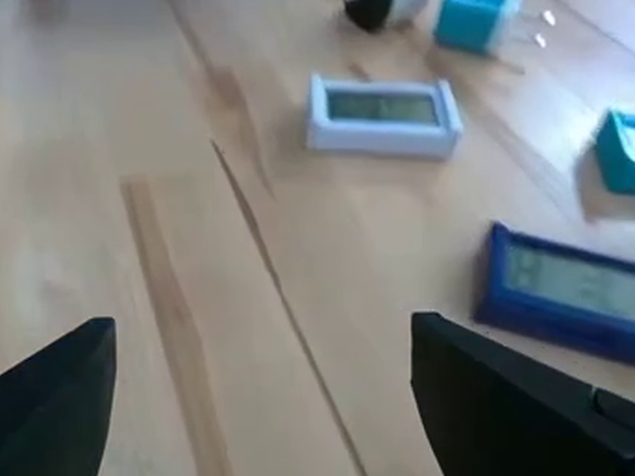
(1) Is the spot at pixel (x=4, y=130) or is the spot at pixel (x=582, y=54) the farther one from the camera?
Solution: spot at pixel (x=582, y=54)
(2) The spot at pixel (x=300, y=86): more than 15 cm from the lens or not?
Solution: yes
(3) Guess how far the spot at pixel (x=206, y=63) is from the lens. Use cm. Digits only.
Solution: 29.7
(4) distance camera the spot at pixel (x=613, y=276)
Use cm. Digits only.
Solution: 22.4
